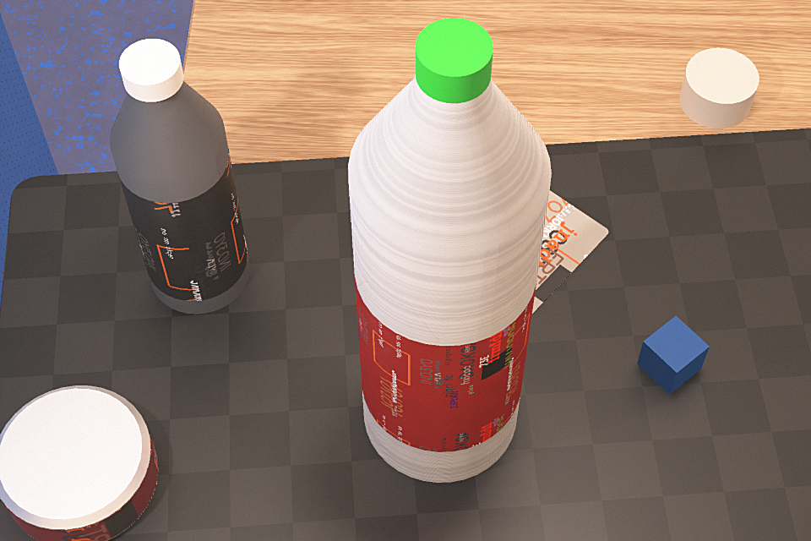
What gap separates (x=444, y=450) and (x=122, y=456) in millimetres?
173

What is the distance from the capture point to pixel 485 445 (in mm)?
746

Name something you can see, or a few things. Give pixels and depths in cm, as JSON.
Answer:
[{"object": "bottle", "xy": [178, 183], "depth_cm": 72.0}]

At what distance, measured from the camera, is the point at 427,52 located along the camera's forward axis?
0.530 m

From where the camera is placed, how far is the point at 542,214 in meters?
0.595

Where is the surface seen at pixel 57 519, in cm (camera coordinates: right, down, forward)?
(-18.2, 13.0, 72.3)

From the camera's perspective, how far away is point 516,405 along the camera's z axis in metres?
0.748

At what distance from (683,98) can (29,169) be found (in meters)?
0.713

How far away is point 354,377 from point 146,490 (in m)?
0.137

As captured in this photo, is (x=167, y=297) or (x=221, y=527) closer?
(x=221, y=527)

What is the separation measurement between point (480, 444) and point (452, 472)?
31 millimetres

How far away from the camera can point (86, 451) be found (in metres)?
0.743

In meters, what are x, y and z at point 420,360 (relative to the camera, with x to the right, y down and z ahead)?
(0.007, 0.043, 0.655)

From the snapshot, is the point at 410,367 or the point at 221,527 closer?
the point at 410,367

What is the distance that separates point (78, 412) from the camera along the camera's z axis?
2.479ft

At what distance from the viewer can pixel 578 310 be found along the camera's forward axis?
830 millimetres

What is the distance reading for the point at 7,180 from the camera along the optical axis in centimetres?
128.7

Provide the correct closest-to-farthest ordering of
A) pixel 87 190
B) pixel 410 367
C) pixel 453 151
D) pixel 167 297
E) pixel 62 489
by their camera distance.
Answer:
pixel 453 151 → pixel 410 367 → pixel 62 489 → pixel 167 297 → pixel 87 190
